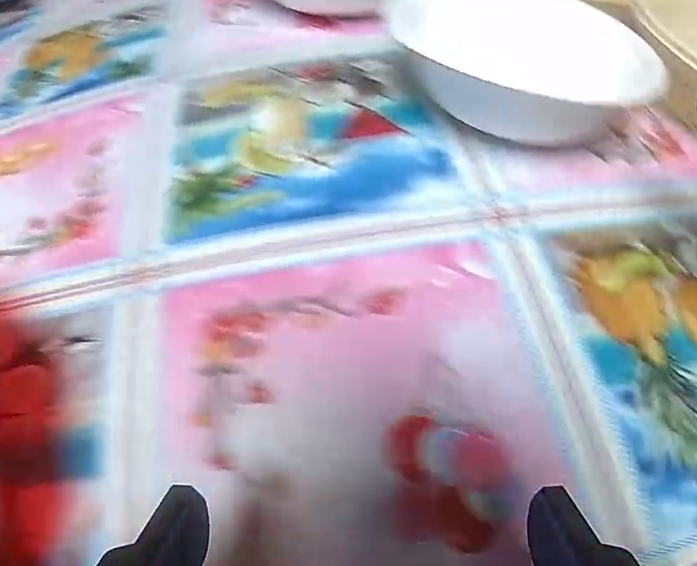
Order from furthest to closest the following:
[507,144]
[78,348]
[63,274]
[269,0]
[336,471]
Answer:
[269,0]
[507,144]
[63,274]
[78,348]
[336,471]

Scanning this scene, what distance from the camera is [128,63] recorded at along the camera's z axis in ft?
1.01

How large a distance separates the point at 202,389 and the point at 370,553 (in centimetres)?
7.4

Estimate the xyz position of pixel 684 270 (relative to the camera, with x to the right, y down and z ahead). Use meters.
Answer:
(0.133, -0.009, 0.190)

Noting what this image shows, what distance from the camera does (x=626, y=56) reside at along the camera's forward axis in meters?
0.23

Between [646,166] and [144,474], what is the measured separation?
0.803 ft

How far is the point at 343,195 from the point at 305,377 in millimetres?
82

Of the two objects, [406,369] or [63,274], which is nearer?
[406,369]

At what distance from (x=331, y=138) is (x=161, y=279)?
0.10 metres

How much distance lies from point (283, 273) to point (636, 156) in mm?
175

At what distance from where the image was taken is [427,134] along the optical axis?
0.795ft

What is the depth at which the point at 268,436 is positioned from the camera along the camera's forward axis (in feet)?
0.52

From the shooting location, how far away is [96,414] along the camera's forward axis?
166 millimetres

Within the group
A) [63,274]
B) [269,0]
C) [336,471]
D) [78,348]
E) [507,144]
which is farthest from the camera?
[269,0]

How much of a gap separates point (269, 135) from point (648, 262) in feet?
0.57

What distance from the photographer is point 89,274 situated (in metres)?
0.20

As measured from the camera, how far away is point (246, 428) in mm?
160

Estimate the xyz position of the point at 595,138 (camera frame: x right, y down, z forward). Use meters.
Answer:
(0.118, -0.072, 0.241)

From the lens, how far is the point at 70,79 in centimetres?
30.9

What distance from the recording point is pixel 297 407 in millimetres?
164

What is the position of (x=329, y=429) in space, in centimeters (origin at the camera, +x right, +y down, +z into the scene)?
(-0.6, 4.3, 15.9)

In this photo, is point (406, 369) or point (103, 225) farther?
point (103, 225)

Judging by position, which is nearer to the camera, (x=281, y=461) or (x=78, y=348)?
(x=281, y=461)
